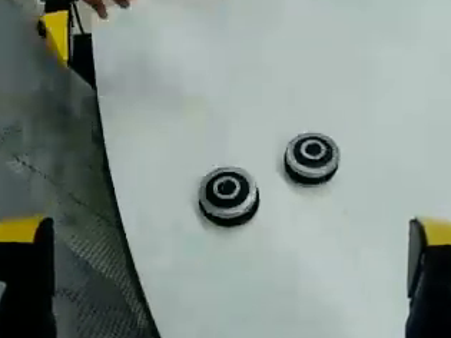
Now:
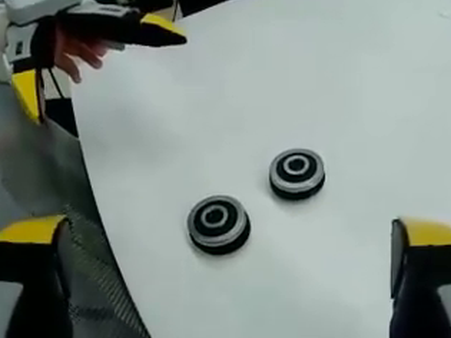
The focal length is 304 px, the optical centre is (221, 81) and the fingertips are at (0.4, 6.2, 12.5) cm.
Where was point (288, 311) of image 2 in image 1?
[288, 300]
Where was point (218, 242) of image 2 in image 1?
[227, 214]
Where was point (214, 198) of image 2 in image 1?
[227, 169]
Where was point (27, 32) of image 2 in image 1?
out of view
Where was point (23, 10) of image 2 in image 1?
out of view
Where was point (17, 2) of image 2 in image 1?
out of view
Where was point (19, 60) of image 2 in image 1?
out of view
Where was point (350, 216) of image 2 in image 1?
[359, 209]
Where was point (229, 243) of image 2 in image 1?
[238, 216]
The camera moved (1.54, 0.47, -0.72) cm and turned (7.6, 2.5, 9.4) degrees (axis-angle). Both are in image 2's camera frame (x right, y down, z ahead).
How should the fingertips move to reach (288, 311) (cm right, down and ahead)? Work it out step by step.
Match in image 1: (288, 300)
Lens distortion: too large to triangulate
Estimated depth: about 14.0 cm
Right of the camera: about 4.0 cm
Down from the camera: about 13.7 cm
Offset = (right, down, depth) - fingertips = (4.0, 13.7, 14.0) - (0.4, 6.2, 12.5) = (3.6, 7.5, 1.5) cm
Would the fingertips close on that exact spot? no
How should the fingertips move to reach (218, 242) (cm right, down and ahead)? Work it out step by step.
Match in image 1: (227, 214)
Lens distortion: too large to triangulate
Estimated depth: about 18.2 cm
Right of the camera: about -0.2 cm
Down from the camera: about 10.7 cm
Offset = (right, down, depth) - fingertips = (-0.2, 10.7, 18.2) - (0.4, 6.2, 12.5) = (-0.6, 4.5, 5.7) cm
Would the fingertips close on that exact spot? no
